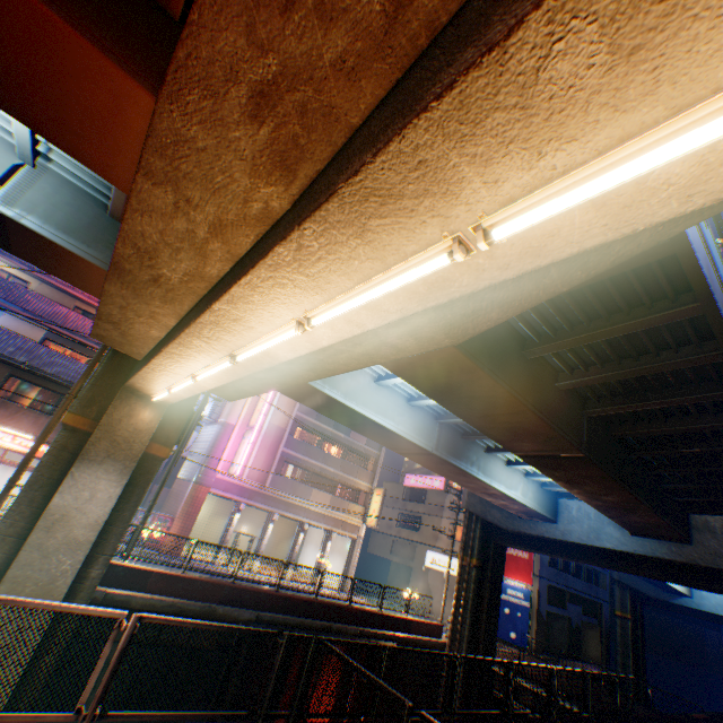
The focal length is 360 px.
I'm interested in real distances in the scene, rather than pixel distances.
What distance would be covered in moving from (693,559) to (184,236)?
839 inches

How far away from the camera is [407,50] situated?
9.09ft

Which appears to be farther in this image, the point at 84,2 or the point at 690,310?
the point at 690,310

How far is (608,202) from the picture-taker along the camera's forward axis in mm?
2285

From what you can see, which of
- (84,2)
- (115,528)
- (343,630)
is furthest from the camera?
(343,630)

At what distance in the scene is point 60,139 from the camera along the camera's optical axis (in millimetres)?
5102

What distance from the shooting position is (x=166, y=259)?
5.50 m

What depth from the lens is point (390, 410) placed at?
13094mm

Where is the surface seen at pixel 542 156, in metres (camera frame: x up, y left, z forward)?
(1.22, -1.08, 2.15)

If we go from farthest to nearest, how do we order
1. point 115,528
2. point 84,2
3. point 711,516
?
point 711,516, point 115,528, point 84,2

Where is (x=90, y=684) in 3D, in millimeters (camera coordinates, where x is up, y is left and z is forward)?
(-4175, 3502, 4680)

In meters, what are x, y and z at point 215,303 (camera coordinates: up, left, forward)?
(0.80, 2.01, 4.96)

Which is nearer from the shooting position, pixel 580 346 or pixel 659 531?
pixel 580 346

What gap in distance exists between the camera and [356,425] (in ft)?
45.0

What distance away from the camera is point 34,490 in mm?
10320

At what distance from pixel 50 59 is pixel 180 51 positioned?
8.30 ft

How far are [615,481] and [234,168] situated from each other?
13184mm

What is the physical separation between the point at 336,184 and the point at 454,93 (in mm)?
1121

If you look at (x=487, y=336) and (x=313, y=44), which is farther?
(x=487, y=336)

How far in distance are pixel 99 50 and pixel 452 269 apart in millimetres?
4476

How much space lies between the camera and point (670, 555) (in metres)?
15.4

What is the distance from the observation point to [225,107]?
10.5ft

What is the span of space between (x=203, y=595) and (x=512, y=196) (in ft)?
58.6
